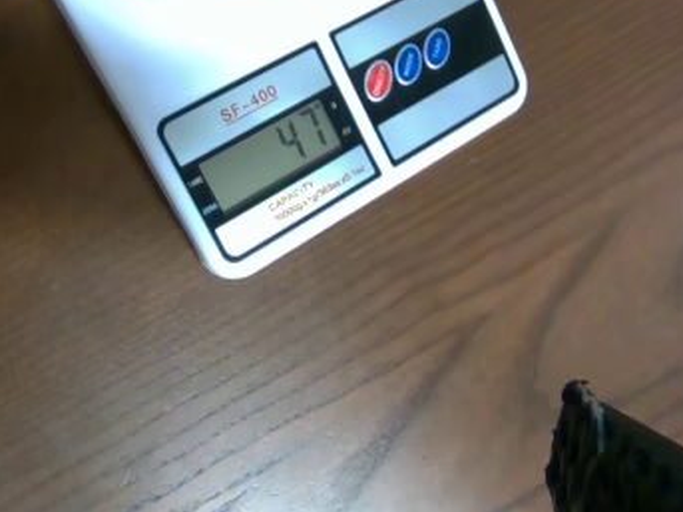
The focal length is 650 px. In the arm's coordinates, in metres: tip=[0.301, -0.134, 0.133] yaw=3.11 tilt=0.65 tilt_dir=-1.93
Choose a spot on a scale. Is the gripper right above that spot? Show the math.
Scale: pixel (307, 78)
Going straight down, the gripper lands at: (156, 358)
Error right in the picture ≈ 0.048 m
Error up in the picture ≈ 0.100 m
Picture right, in the arm's axes = (cos(yaw), sin(yaw)) = (cos(3.11), sin(3.11)) = (-1.000, 0.032)
Picture up, in the arm's axes = (-sin(yaw), cos(yaw)) = (-0.032, -1.000)
Move = error right * picture right + error up * picture up = 0.048 * (-1.000, 0.032) + 0.100 * (-0.032, -1.000) = (-0.051, -0.098) m
Goal = tip + move = (0.301, -0.134) + (-0.051, -0.098) = (0.250, -0.232) m
Length of the move = sqrt((-0.051)^2 + (-0.098)^2) = 0.110 m
Lined up (within 0.02 m)? 0.110 >= 0.02, so no
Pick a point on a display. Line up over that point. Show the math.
Display: pixel (297, 138)
Going straight down, the gripper lands at: (156, 358)
Error right in the picture ≈ 0.046 m
Error up in the picture ≈ 0.078 m
Picture right, in the arm's axes = (cos(yaw), sin(yaw)) = (cos(3.11), sin(3.11)) = (-1.000, 0.032)
Picture up, in the arm's axes = (-sin(yaw), cos(yaw)) = (-0.032, -1.000)
Move = error right * picture right + error up * picture up = 0.046 * (-1.000, 0.032) + 0.078 * (-0.032, -1.000) = (-0.048, -0.077) m
Goal = tip + move = (0.301, -0.134) + (-0.048, -0.077) = (0.253, -0.211) m
Length of the move = sqrt((-0.048)^2 + (-0.077)^2) = 0.091 m
Already lined up (within 0.02 m)? 0.091 >= 0.02, so no
